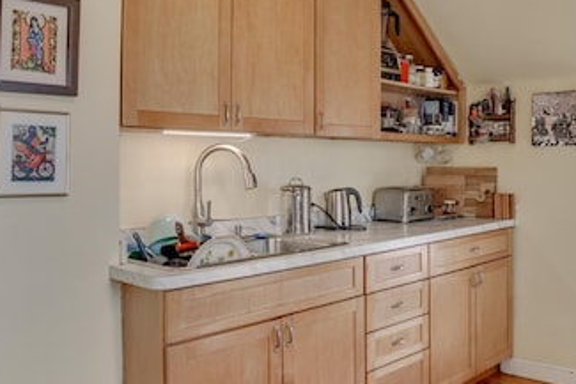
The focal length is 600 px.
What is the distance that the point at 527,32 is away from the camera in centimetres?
315

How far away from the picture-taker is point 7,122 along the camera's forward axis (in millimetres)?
2049

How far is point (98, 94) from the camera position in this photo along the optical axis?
87.7 inches

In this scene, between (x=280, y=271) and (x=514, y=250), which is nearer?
(x=280, y=271)

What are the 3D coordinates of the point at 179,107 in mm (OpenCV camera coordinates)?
(-403, -333, 2407)

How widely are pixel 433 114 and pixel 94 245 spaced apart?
223 cm

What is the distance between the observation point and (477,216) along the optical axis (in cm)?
371

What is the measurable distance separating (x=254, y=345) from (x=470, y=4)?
2167 millimetres

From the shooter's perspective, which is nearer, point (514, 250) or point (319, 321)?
point (319, 321)

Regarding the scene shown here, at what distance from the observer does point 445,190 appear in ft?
12.7

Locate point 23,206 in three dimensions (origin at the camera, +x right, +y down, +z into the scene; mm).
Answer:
(-826, 38, 2102)

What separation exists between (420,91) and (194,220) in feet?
5.38

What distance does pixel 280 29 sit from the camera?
273 cm

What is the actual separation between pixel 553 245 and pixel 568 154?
0.55 metres

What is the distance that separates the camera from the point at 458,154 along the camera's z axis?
385cm

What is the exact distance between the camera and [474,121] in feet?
12.1

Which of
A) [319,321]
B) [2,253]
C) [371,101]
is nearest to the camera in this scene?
[2,253]

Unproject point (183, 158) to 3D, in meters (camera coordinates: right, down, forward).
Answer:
(-0.44, -0.15, 2.75)

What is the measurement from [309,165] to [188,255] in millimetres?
1075

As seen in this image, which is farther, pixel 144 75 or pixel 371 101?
pixel 371 101

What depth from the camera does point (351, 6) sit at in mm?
3034

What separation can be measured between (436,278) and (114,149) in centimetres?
167

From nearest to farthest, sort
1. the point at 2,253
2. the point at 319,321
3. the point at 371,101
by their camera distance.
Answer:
the point at 2,253
the point at 319,321
the point at 371,101
